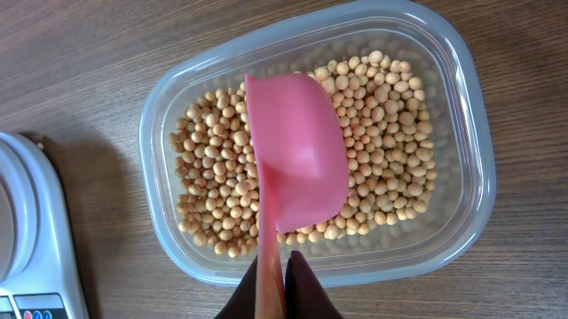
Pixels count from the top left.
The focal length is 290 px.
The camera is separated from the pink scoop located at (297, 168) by 10.6 cm.
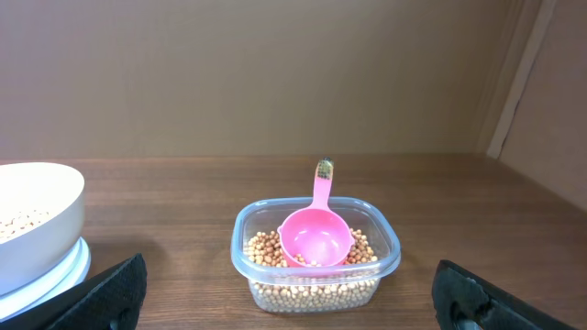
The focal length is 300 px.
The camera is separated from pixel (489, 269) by 35.4 cm.
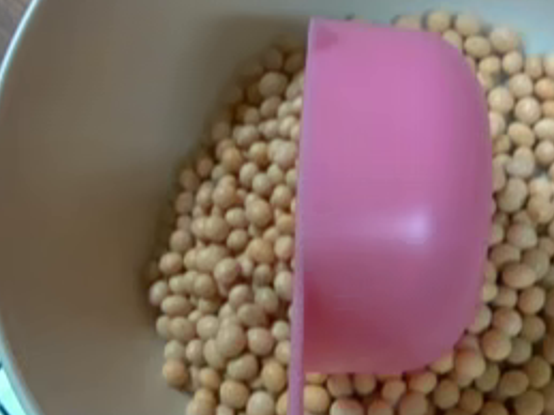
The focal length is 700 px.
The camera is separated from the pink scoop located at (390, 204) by 11.1 cm.
